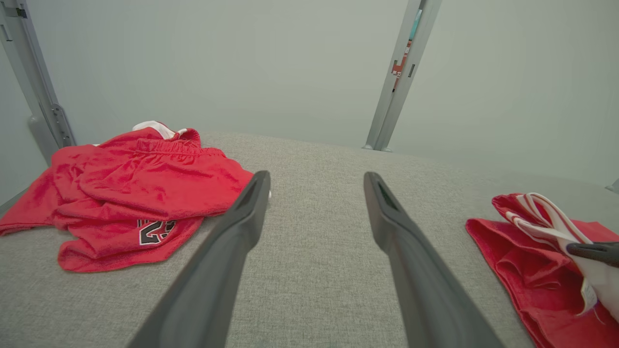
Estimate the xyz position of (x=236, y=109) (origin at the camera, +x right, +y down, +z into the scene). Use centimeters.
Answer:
(-21.5, -17.0, 70.2)

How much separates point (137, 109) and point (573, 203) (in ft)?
3.471

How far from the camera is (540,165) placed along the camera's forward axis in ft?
2.641

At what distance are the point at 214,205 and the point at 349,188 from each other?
0.172 m

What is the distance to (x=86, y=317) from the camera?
0.158 metres

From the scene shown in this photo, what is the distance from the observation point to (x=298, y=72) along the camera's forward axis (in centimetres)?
64.8

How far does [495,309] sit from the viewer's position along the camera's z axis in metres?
0.204

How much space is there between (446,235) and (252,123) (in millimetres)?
604

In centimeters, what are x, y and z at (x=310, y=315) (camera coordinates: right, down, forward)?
(0.1, 11.5, 18.1)

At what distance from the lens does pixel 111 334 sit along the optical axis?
0.501 feet

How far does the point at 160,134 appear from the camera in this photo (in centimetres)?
33.6

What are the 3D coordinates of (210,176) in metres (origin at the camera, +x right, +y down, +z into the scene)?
(-0.101, 0.010, 0.244)

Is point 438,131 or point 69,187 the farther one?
point 438,131

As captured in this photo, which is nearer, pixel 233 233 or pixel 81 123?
pixel 233 233

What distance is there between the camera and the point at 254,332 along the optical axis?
167 mm

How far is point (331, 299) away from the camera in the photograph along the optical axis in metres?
0.193

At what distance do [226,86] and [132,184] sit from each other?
1.619ft

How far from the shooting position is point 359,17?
581 mm

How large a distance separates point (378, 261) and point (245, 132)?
611mm

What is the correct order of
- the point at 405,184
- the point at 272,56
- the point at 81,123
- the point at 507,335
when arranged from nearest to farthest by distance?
the point at 507,335
the point at 405,184
the point at 272,56
the point at 81,123

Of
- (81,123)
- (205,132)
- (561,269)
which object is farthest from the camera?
(81,123)

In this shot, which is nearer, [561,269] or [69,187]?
[561,269]

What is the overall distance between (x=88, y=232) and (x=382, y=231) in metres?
0.241
